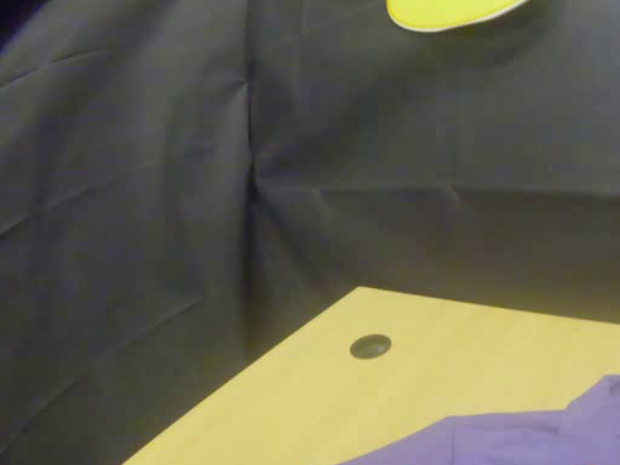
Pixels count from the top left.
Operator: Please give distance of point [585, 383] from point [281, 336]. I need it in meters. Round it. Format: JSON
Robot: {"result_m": 0.77}
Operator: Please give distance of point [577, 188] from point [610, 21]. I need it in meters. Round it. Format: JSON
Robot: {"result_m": 0.25}
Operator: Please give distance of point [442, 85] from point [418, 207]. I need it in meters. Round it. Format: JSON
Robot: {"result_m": 0.21}
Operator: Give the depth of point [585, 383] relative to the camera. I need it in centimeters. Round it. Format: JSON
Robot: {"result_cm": 28}
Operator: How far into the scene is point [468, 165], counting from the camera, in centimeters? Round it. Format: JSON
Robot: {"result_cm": 49}
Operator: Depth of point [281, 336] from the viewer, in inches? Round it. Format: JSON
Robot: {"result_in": 38}
